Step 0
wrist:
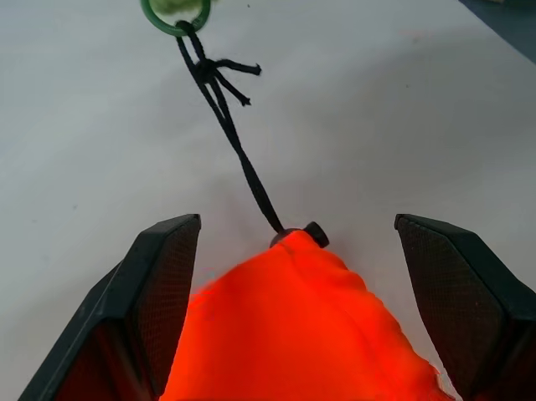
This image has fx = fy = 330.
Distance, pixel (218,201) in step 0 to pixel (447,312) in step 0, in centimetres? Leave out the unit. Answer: 10.0
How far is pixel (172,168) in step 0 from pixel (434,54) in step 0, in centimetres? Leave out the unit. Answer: 15.3
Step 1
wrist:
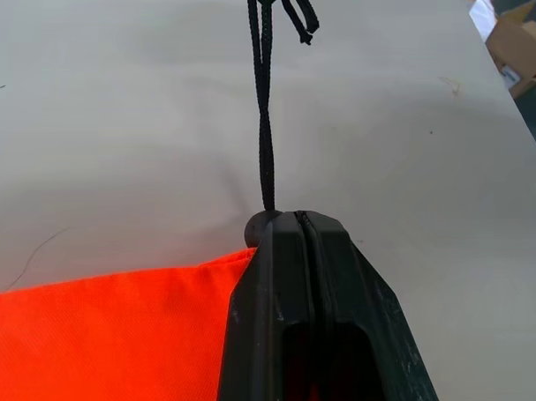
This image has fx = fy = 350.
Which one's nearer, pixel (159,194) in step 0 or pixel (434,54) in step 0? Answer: pixel (159,194) in step 0
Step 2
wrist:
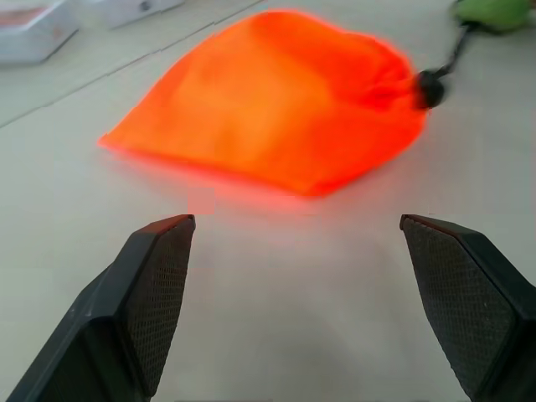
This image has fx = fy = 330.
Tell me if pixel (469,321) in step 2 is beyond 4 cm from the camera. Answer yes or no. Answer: yes
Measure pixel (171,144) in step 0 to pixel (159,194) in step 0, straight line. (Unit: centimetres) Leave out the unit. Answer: 3.0
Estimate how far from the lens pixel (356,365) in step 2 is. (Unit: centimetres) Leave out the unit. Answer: 9.4
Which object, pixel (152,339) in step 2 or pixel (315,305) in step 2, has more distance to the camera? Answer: pixel (315,305) in step 2
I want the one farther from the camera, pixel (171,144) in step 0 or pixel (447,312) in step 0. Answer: pixel (171,144) in step 0
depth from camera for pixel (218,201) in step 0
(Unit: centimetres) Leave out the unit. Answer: 14.7
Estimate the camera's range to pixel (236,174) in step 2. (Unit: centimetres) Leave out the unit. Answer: 16.2
